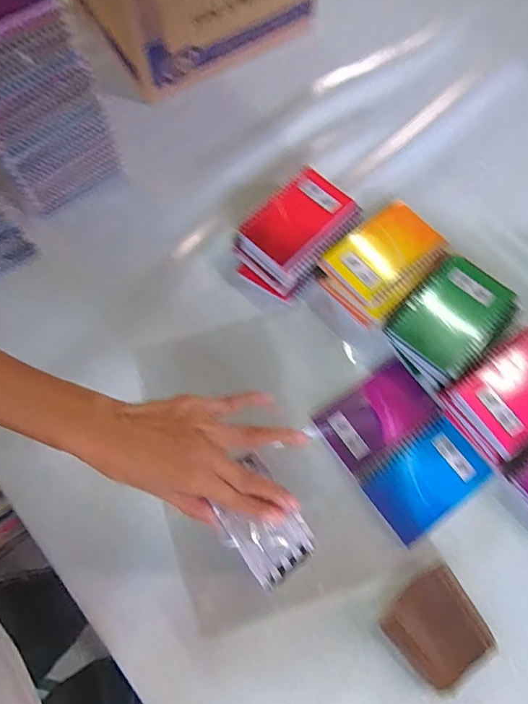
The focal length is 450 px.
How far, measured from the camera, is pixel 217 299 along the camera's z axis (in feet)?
1.867

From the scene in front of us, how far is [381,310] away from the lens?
53.0 centimetres

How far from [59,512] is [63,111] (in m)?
0.442

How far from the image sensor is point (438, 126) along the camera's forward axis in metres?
0.689

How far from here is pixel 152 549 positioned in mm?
481

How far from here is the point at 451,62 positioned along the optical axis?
74.1 cm

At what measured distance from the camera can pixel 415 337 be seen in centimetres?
51.2

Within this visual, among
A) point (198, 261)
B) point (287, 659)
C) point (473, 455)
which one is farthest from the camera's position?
point (198, 261)

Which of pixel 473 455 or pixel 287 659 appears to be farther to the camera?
pixel 473 455

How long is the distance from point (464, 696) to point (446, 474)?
8.30 inches

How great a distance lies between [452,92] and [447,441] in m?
0.560

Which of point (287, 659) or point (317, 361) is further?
point (317, 361)

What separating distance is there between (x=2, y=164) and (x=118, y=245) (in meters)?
0.153

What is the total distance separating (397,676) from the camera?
422 millimetres

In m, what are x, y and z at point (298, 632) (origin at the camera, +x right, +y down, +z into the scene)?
(0.035, 0.283, 0.440)

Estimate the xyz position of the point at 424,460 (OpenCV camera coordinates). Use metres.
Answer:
(0.181, 0.123, 0.501)

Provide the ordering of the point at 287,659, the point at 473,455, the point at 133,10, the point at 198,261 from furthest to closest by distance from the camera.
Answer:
the point at 133,10 → the point at 198,261 → the point at 473,455 → the point at 287,659

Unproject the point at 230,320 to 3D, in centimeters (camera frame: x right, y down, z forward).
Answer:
(-4.2, -3.9, 56.6)

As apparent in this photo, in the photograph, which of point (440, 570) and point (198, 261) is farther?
point (198, 261)

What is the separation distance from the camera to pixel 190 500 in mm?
345

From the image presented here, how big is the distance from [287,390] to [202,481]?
9.01 inches

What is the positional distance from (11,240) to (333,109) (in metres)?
0.486

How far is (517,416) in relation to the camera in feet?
1.562
